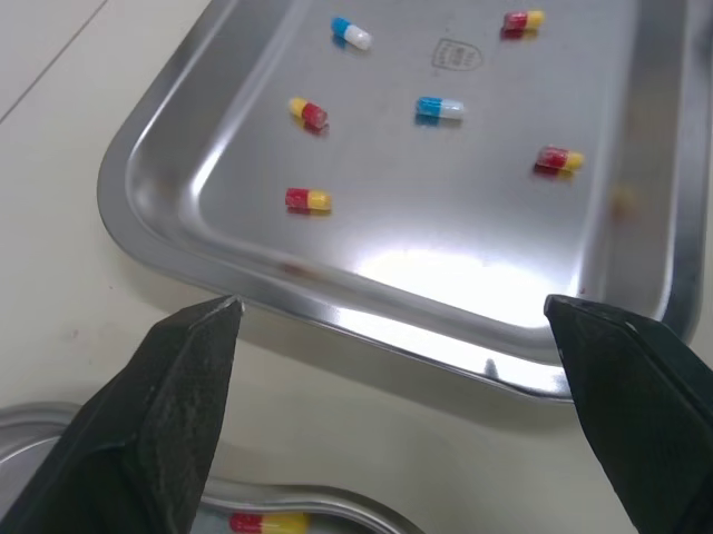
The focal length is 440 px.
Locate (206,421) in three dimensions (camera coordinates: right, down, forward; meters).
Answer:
(-0.026, 0.027, 0.077)

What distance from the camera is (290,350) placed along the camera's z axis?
0.154m

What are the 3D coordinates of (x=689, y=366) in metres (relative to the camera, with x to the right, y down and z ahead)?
(0.049, 0.015, 0.064)

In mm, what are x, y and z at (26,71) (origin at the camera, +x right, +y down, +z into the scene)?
(-183, -109, 244)

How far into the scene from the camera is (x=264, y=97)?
0.219m

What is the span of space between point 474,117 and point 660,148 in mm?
76

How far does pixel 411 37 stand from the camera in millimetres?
229

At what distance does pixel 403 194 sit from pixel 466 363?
0.285 ft

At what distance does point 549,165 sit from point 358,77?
102mm

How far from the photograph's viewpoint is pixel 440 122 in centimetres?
20.4

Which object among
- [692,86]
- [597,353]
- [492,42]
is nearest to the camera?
[597,353]

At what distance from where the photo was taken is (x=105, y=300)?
0.563ft

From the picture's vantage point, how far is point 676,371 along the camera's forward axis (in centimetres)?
6.3

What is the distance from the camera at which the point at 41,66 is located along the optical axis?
0.806 ft

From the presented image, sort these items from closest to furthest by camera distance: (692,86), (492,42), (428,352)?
(428,352), (692,86), (492,42)

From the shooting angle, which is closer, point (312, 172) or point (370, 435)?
point (370, 435)

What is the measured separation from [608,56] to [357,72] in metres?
0.125

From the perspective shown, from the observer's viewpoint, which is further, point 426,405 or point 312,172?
point 312,172

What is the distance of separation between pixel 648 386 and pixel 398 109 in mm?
172

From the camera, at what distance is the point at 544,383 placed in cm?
12.0

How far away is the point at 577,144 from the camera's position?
19.4cm

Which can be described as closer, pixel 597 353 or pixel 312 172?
pixel 597 353

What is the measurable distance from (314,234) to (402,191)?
0.042 metres
